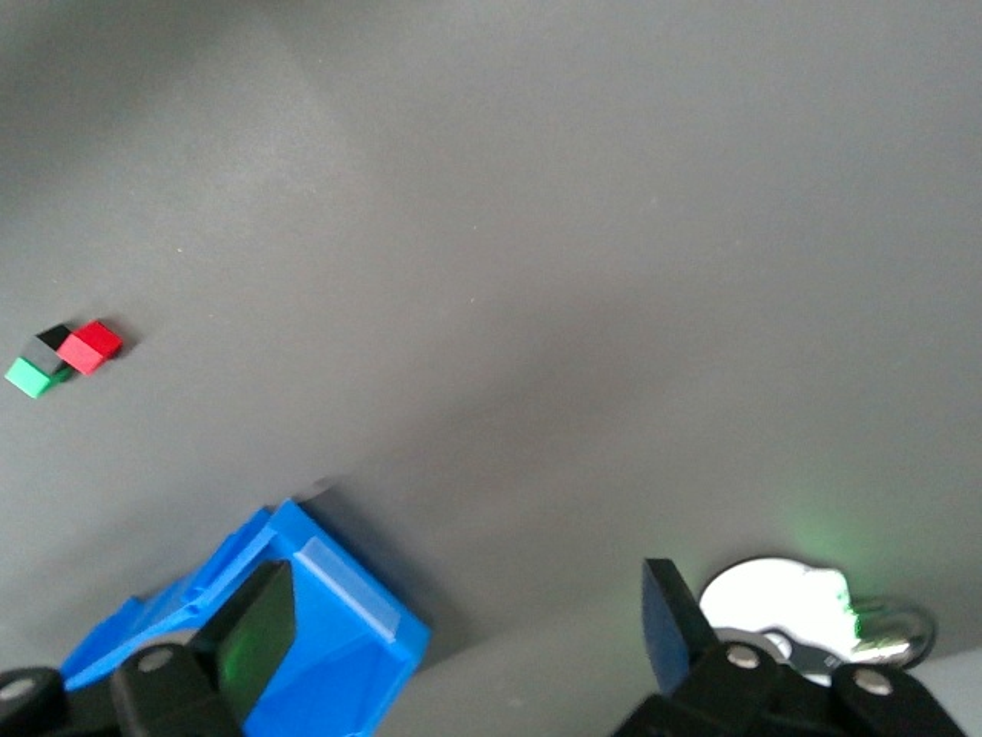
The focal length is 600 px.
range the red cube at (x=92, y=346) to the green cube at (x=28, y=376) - 86 millimeters
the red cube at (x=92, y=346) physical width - 51 millimeters
